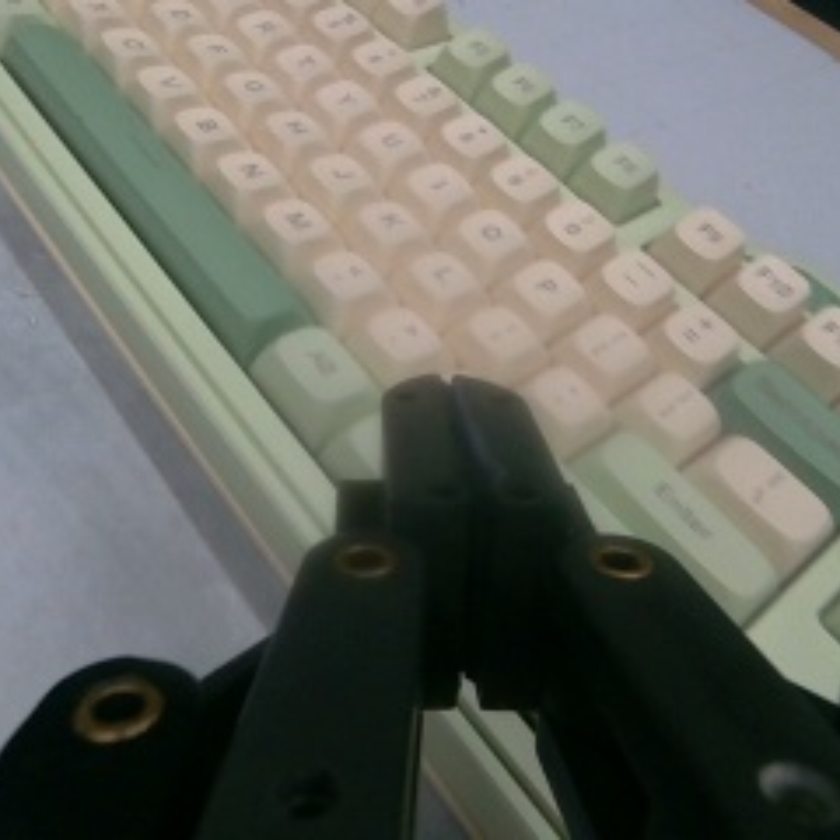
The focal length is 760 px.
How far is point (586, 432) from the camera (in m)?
0.148
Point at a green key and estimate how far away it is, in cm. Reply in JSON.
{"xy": [775, 411], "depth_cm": 15.5}
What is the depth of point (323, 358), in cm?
14.5
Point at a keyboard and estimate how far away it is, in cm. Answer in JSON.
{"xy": [344, 215], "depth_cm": 17.4}
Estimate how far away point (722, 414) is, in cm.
15.8
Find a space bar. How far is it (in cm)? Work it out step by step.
Pixel: (243, 299)
Endpoints: (119, 209), (176, 162)
Apparent span = √((176 - 119)² + (209 - 162)²) = 74 px
True span ≈ 1.6 cm
Distance from the camera = focal length · true span / apparent span = 760 · 1.6 / 74 = 16.4 cm
